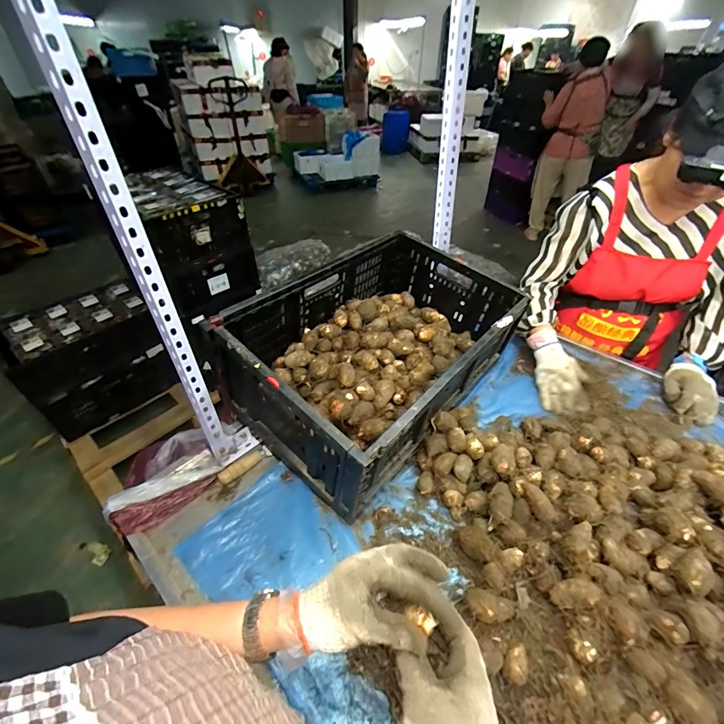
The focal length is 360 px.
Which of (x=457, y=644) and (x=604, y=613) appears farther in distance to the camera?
(x=604, y=613)

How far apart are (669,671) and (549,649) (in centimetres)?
13.6

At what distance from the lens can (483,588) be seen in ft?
1.818

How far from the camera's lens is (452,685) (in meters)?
0.305

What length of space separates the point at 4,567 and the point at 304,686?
5.144ft

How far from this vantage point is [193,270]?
163.8 cm

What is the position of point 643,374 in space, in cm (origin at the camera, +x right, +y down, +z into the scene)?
(72.5, 3.3, 92.6)

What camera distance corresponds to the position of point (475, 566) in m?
0.578

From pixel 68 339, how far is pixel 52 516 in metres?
0.747

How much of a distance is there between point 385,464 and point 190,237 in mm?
1381

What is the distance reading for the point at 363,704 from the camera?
467 mm

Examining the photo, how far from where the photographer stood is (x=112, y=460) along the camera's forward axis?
1605 millimetres

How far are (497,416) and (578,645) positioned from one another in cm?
43.7

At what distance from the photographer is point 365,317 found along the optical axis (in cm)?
90.0

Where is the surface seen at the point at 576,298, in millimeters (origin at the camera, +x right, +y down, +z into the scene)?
(584, -172, 981)

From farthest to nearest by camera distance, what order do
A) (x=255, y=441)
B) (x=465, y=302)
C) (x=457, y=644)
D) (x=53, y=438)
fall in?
(x=53, y=438) > (x=465, y=302) > (x=255, y=441) > (x=457, y=644)

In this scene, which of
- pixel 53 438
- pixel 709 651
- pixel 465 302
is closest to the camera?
pixel 709 651

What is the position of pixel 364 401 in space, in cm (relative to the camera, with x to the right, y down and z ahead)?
(0.4, 7.9, 71.4)

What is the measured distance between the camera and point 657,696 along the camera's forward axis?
44.4 centimetres

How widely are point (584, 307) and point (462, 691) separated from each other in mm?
958

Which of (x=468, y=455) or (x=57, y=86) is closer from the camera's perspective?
(x=57, y=86)

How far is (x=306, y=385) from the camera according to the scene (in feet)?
2.559

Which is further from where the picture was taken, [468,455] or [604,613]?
[468,455]
